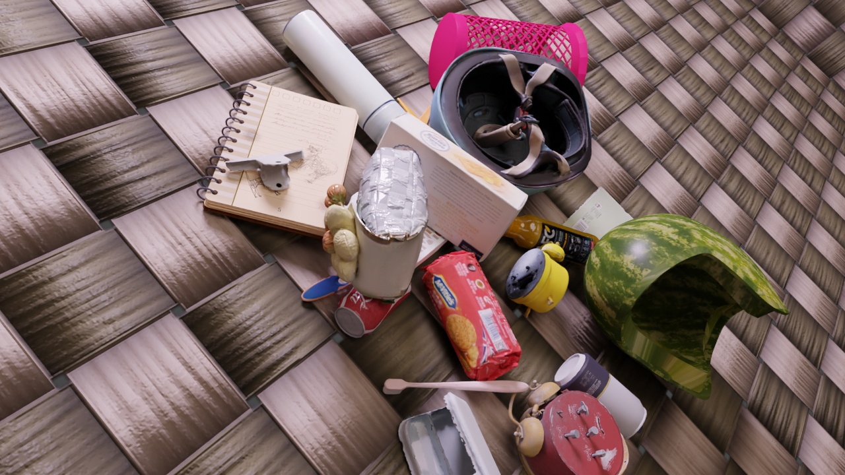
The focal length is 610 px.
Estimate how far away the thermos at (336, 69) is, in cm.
90.9
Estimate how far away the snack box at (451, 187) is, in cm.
83.0
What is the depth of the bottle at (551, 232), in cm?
93.9
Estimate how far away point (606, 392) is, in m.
0.778
